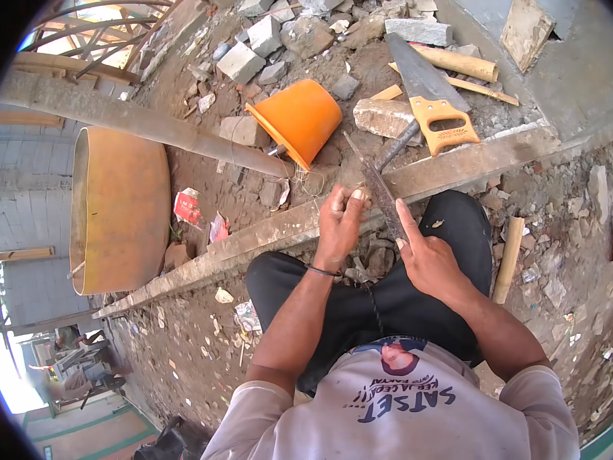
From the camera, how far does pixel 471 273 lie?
343mm

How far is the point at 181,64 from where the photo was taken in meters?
1.067

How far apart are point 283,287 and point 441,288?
0.310 m

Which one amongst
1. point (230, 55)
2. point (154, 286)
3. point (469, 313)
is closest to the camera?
point (469, 313)

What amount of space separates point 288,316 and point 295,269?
15.0cm

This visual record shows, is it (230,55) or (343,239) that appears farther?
(230,55)

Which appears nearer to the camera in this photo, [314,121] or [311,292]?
[311,292]

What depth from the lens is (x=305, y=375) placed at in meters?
0.460

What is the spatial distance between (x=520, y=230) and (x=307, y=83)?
2.448 ft

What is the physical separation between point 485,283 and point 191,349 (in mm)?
1641

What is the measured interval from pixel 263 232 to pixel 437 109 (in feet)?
1.547

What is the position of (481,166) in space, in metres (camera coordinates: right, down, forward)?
(0.308, -0.117, 0.323)

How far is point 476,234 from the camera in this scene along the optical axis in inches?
13.93

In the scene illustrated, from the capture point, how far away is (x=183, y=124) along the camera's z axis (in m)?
0.428

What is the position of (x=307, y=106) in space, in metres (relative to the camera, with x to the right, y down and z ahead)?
(-0.004, -0.284, 0.491)

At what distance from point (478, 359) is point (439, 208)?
13.17 inches

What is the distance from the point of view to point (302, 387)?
439 millimetres

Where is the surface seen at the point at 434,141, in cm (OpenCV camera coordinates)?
(24.4, -17.6, 38.7)

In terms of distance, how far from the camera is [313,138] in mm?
530

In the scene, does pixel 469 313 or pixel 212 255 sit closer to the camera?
pixel 469 313

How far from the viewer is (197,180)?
3.179 feet

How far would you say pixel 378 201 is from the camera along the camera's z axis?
0.391 metres

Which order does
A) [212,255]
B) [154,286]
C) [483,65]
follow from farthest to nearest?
[154,286] > [212,255] > [483,65]
